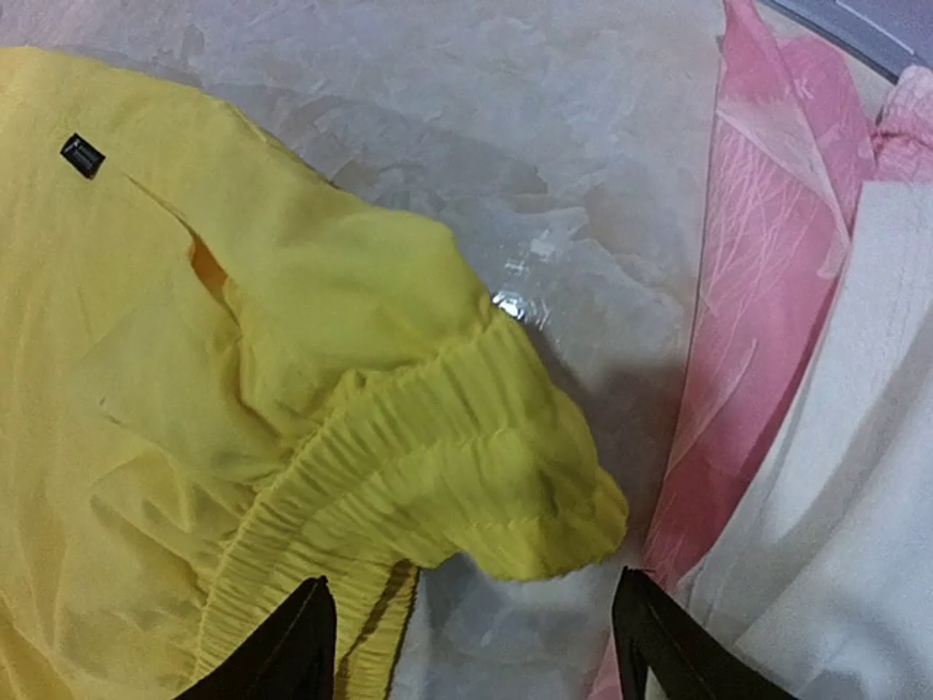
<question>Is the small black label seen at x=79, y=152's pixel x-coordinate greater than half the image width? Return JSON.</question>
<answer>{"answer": "no"}</answer>
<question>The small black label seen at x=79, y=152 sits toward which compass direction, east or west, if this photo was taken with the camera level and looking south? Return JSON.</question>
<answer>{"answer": "east"}</answer>
